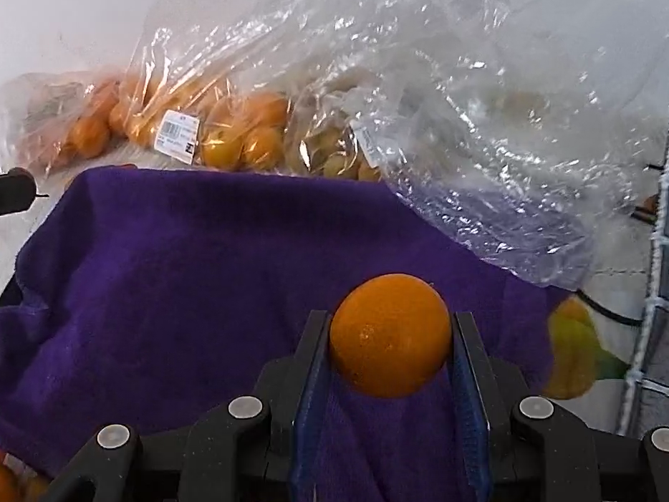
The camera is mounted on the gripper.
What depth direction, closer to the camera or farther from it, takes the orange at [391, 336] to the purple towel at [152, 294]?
farther
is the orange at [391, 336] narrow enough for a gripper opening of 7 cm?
Yes.
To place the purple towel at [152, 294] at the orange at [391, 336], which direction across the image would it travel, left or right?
right
